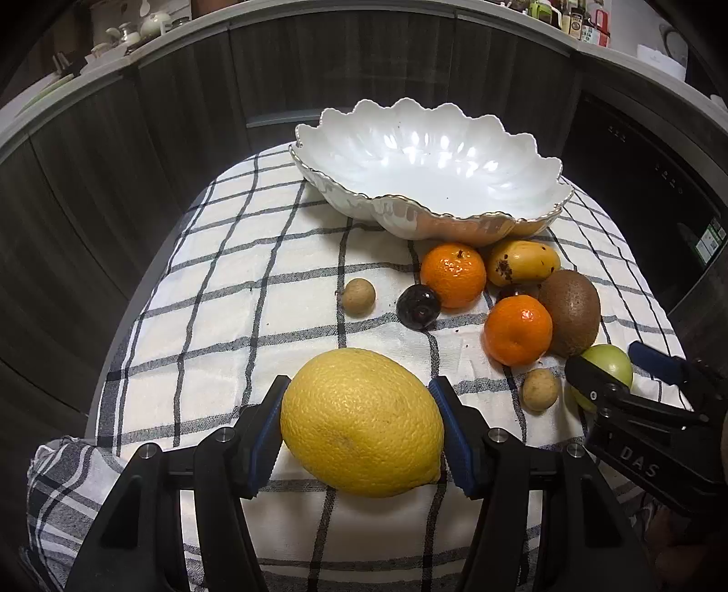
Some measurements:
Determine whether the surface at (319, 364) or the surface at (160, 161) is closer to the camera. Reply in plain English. Pretty sure it's the surface at (319, 364).
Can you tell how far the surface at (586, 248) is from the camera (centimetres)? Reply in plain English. I'd estimate 24.5 cm.
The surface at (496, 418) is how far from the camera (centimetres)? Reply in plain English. Somewhere near 14.9 cm.
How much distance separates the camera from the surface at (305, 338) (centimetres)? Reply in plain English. It's roughly 18.5 cm from the lens.
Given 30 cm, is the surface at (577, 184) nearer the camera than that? No
